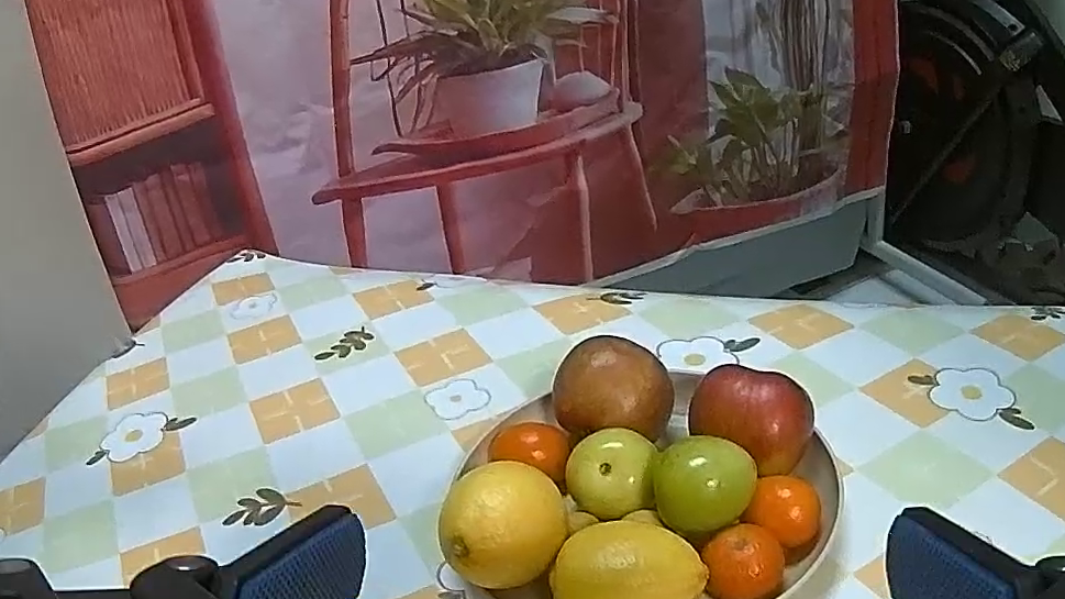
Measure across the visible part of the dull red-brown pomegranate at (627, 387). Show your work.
True span ≈ 6.4 cm
Edge pixels: (552, 390), (672, 386)
Span in pixels = √((672 - 552)² + (390 - 386)²) = 120 px
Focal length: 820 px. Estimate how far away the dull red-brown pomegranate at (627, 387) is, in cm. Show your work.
Distance = focal length · true span / span in pixels = 820 · 6.4 / 120 = 43.7 cm
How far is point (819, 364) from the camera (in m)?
0.520
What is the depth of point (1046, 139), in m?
1.207
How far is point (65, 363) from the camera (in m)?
1.115
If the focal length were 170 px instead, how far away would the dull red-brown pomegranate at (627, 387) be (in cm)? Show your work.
Distance = focal length · true span / span in pixels = 170 · 6.4 / 120 = 9.1 cm
